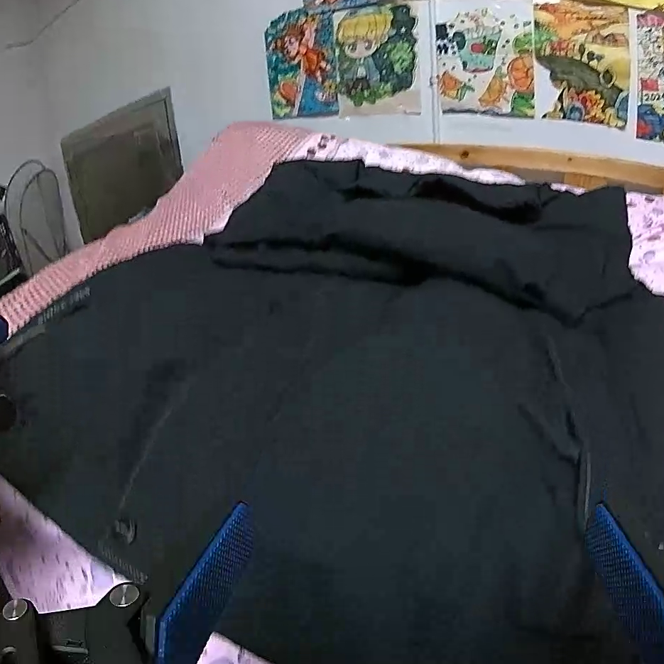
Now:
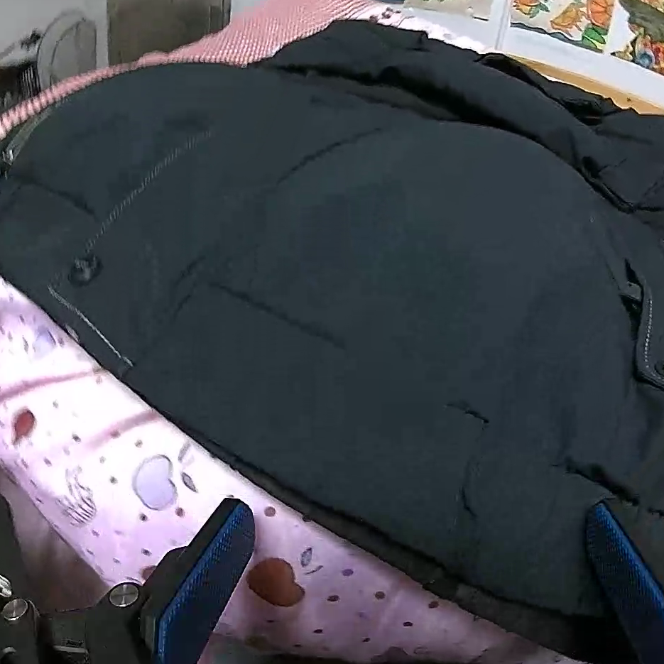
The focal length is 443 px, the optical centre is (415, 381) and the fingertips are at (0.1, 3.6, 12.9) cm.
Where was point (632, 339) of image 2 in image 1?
[573, 503]
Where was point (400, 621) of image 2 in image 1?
out of view
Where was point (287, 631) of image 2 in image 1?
out of view
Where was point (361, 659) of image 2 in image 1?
out of view
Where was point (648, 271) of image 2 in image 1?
[587, 412]
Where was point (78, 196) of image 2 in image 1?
[94, 451]
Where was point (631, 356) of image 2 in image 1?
[573, 521]
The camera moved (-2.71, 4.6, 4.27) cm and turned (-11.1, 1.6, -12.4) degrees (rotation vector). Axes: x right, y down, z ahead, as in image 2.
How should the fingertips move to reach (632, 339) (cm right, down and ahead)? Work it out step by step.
In image 1: (573, 503)
Lens distortion: too large to triangulate
Depth by eye ≈ 14.4 cm
Right of the camera ≈ 7.8 cm
Down from the camera ≈ -1.5 cm
From the fingertips = (right, down, depth) - fingertips = (7.8, -1.5, 14.4) - (0.1, 3.6, 12.9) = (7.7, -5.1, 1.5) cm
Would the fingertips close on that exact spot? no
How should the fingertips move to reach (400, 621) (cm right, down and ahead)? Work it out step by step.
In image 1: out of view, so can't triangulate
Depth by eye ≈ 13.6 cm
Right of the camera ≈ -0.5 cm
Down from the camera ≈ 8.2 cm
From the fingertips = (right, down, depth) - fingertips = (-0.5, 8.2, 13.6) - (0.1, 3.6, 12.9) = (-0.6, 4.6, 0.7) cm
Would the fingertips close on that exact spot? no
